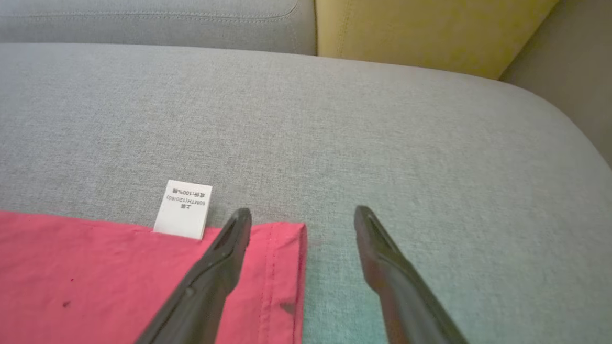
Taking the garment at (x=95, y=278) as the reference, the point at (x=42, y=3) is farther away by 27 centimeters.
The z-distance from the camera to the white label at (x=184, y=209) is 15 centimeters.
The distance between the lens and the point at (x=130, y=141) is 18 centimeters.
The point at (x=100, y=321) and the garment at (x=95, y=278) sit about 2 centimeters from each other.
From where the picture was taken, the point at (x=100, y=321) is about 11 centimeters away.
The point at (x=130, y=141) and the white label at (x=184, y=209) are 8 centimeters apart.
